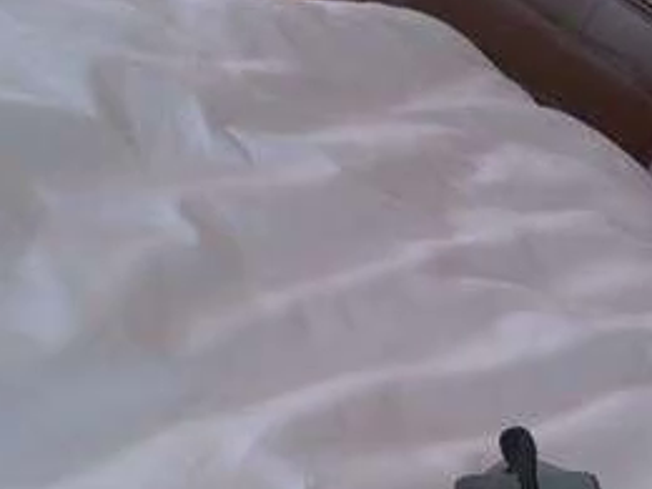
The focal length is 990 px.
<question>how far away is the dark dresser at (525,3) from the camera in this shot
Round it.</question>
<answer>286cm</answer>
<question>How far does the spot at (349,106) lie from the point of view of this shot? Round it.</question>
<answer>76cm</answer>
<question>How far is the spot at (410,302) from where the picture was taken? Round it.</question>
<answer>50cm</answer>
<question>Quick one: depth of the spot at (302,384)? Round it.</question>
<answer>39cm</answer>
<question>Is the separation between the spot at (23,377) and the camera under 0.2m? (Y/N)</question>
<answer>N</answer>
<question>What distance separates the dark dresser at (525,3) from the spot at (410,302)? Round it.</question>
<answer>253cm</answer>
